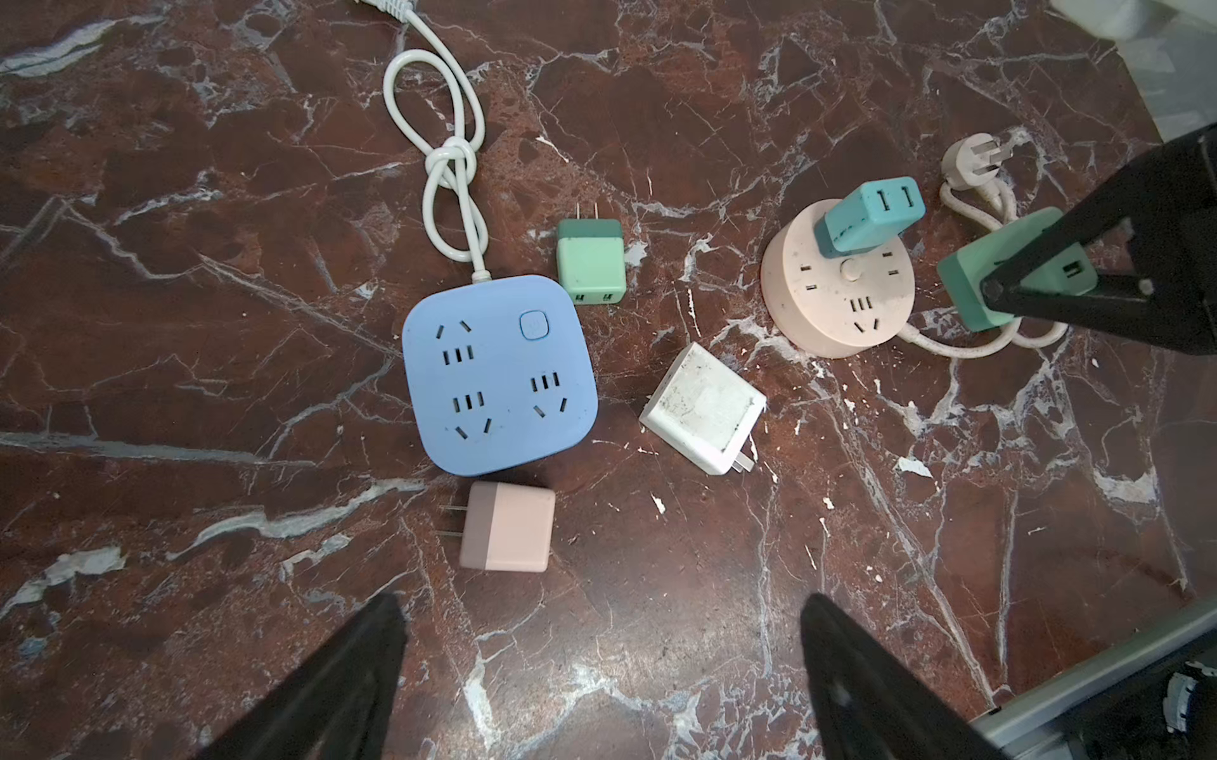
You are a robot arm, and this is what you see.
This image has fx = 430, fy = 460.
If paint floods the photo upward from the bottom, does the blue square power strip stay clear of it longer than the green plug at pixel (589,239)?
no
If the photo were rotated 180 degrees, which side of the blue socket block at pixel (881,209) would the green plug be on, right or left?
right
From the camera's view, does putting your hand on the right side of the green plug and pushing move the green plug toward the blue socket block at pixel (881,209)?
no
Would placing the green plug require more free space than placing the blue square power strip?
no
